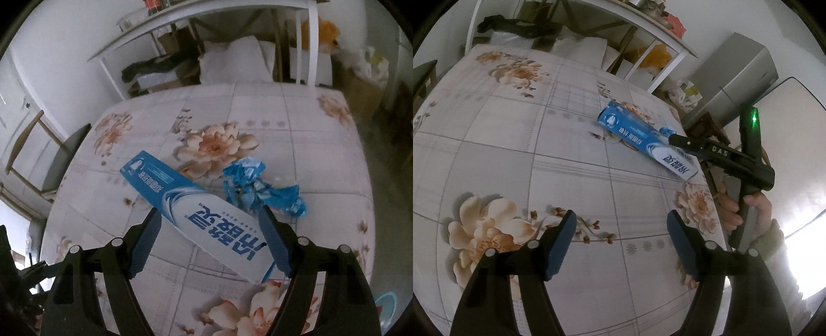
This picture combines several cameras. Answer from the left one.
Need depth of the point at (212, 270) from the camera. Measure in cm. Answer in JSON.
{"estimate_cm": 12.8}
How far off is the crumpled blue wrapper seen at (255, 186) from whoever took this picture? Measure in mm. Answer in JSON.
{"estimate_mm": 142}
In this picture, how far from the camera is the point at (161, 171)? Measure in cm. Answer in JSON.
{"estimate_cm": 17.1}
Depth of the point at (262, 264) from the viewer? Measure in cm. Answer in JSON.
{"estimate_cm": 10.7}
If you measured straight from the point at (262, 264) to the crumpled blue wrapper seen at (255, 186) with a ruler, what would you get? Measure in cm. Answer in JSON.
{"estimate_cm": 7.0}
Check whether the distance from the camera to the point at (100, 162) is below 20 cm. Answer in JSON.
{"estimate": false}
